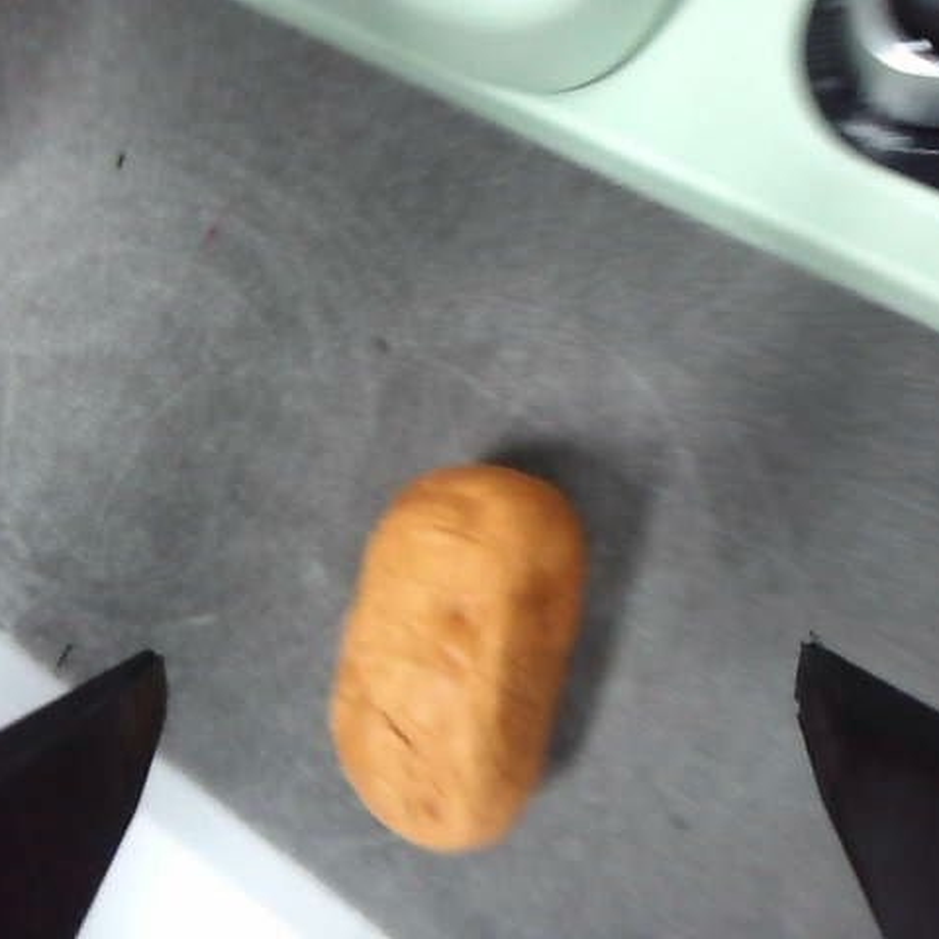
Q1. the orange-brown potato less than 20cm from the end effector fingertips
Yes or no?
A1. Yes.

